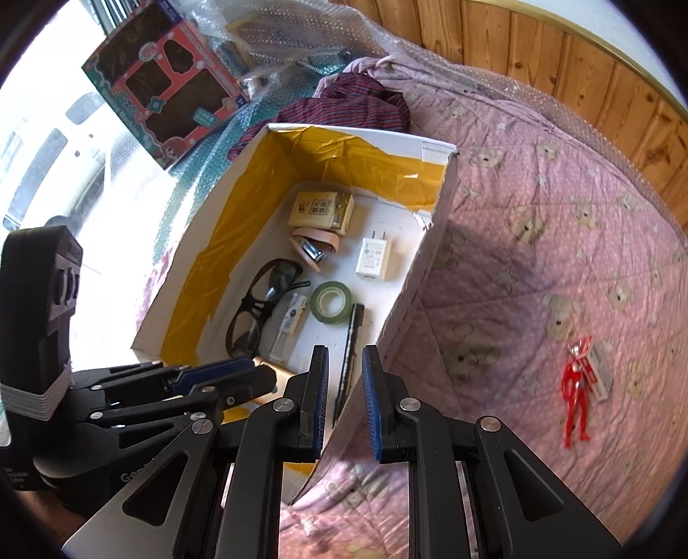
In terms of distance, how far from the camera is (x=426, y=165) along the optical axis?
232mm

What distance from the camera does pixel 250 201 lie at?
0.311 m

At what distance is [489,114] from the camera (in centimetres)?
35.3

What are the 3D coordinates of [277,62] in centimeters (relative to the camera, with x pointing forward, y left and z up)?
(49.3, 16.4, 57.6)

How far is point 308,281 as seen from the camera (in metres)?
0.311

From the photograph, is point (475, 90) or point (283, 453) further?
point (475, 90)

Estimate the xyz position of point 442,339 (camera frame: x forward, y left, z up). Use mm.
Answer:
(260, -106, -57)

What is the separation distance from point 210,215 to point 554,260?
16.41 inches

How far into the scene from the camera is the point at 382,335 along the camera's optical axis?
15.5 cm

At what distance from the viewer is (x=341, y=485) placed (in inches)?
8.78

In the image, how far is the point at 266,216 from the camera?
1.140ft

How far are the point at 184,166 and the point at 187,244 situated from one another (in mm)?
434

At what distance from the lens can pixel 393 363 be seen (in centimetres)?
26.4

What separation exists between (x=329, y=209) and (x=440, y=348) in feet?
0.686

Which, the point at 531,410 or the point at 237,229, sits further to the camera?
the point at 237,229

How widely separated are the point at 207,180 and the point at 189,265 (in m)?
0.299

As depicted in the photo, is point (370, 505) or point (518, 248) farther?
point (518, 248)

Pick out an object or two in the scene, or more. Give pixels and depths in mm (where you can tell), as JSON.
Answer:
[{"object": "toy package", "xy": [168, 81]}, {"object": "green tape roll", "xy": [333, 303], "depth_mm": 305}, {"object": "striped garment", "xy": [344, 102], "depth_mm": 341}, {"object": "bedspread", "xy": [537, 214], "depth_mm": 275}, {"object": "black marker", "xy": [351, 344], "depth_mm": 273}, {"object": "white charger", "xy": [373, 260], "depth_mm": 289}]
